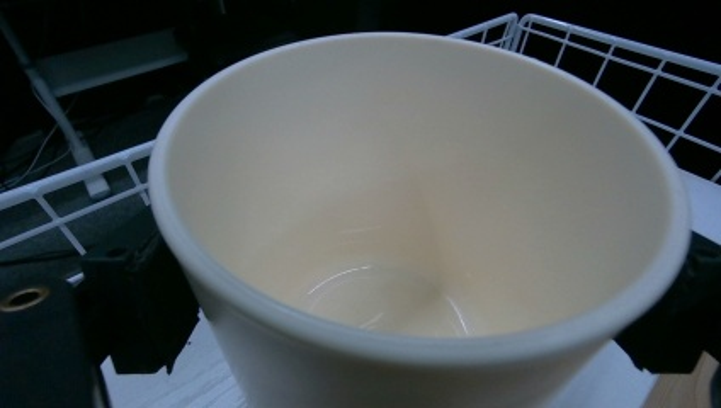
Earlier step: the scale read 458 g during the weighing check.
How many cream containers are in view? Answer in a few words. Just one container.
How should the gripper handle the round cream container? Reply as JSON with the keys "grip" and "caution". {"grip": "hold it by opposite sides of its outer wall", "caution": "squeeze gently and keep it level while moving it"}
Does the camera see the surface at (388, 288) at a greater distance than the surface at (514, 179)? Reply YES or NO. YES
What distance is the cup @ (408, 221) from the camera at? around 16.1 cm
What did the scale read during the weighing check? The scale read 458 g.
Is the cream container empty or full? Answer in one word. Empty
